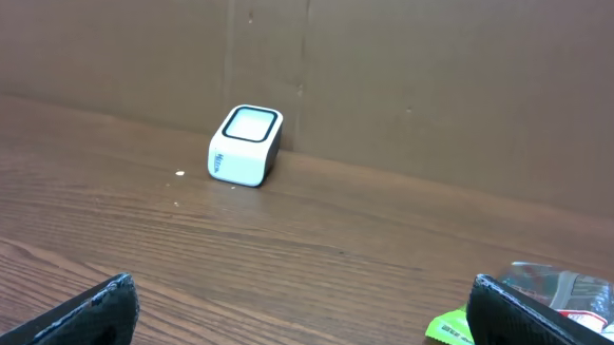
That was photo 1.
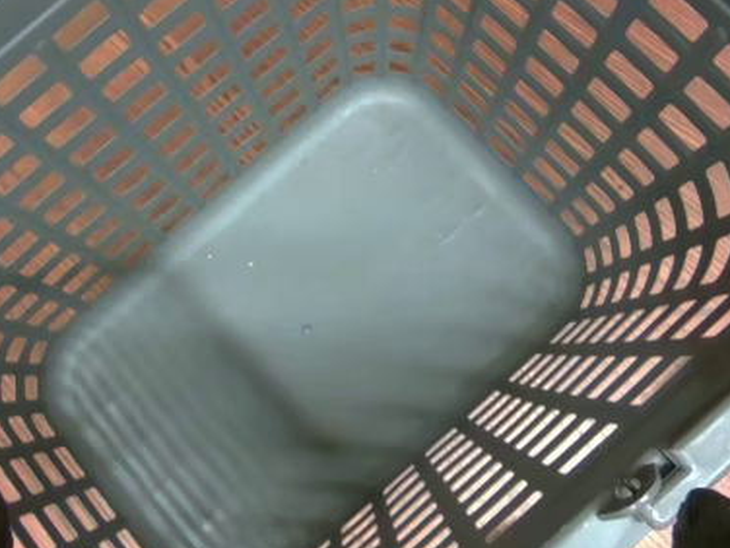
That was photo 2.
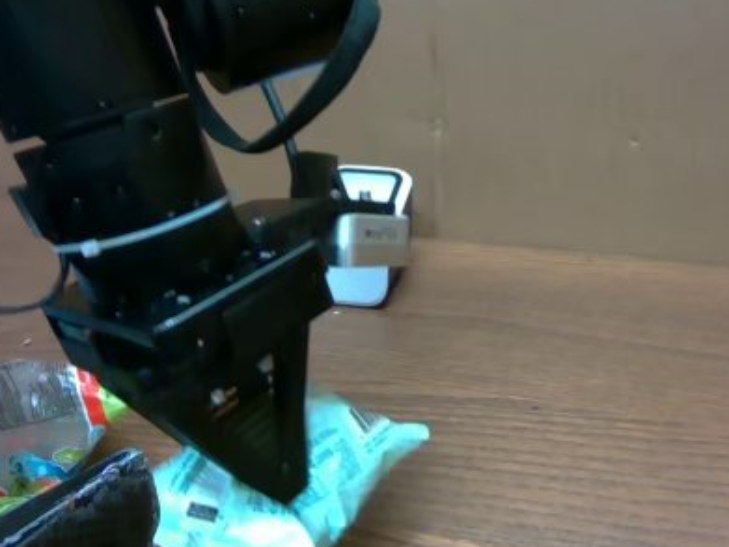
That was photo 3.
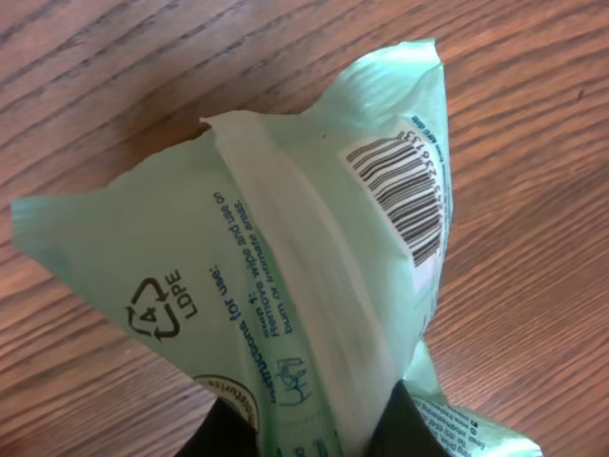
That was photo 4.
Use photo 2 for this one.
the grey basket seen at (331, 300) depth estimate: 0.449 m
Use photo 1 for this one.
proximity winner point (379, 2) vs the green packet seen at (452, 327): the green packet seen at (452, 327)
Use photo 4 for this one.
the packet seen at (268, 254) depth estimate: 0.069 m
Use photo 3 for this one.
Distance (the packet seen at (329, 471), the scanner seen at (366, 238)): 0.098 m
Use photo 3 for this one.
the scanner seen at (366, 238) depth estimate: 0.256 m
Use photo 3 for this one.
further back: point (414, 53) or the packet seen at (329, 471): point (414, 53)
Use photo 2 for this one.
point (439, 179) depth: 0.462 m
